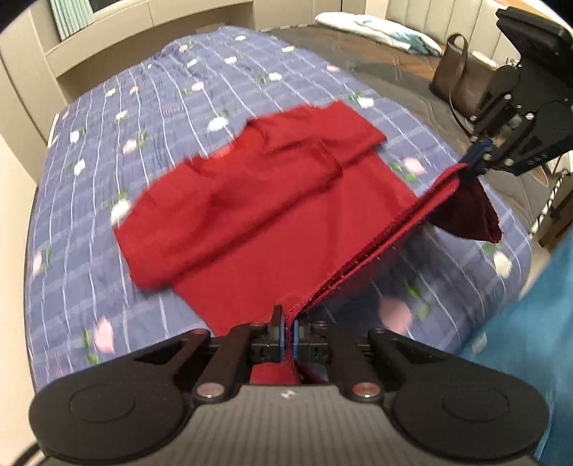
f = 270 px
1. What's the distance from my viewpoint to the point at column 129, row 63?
128 centimeters
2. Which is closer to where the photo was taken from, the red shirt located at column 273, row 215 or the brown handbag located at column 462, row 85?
The red shirt
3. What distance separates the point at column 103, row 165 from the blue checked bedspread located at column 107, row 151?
6 centimeters
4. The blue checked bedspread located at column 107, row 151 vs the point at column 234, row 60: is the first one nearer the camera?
Yes
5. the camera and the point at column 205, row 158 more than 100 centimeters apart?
No
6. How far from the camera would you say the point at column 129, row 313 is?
33 centimeters
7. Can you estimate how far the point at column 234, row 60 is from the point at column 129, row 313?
83 centimeters
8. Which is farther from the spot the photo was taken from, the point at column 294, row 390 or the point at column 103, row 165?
The point at column 103, row 165
